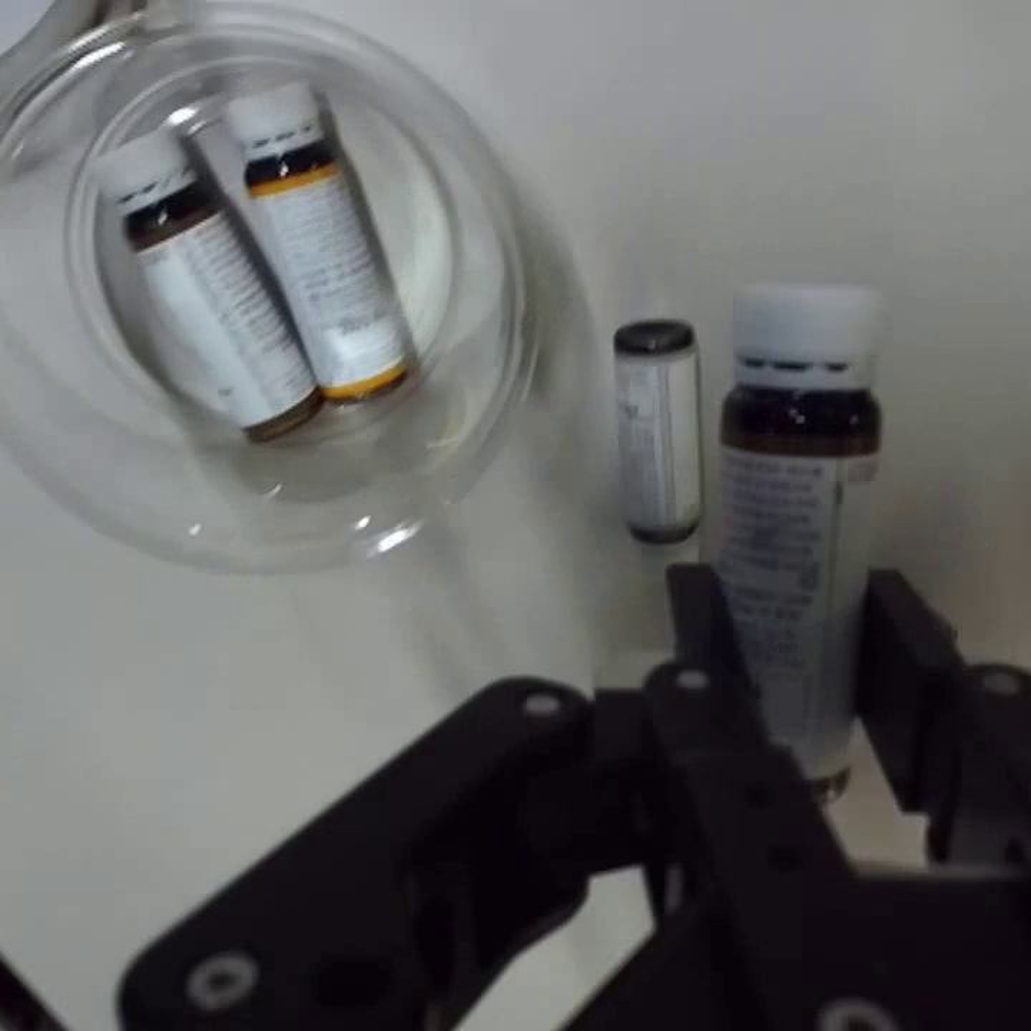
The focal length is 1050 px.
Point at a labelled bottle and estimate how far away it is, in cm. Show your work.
Position in the image: (802, 417)
Edge pixels: (720, 533), (870, 544)
Apparent size = sqrt((870 - 720)^2 + (544 - 533)^2) = 150 px
Real size: about 2.2 cm
Distance = focal length * real size / apparent size = 1050 * 2.2 / 150 = 15.4 cm
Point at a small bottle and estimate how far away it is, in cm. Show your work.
Position in the image: (216, 310)
Edge pixels: (161, 313), (249, 263)
Apparent size = sqrt((249 - 161)^2 + (313 - 263)^2) = 101 px
Real size: about 2.6 cm
Distance = focal length * real size / apparent size = 1050 * 2.6 / 101 = 27.0 cm
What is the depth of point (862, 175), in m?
0.31
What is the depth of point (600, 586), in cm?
35.0
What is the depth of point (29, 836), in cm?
34.0
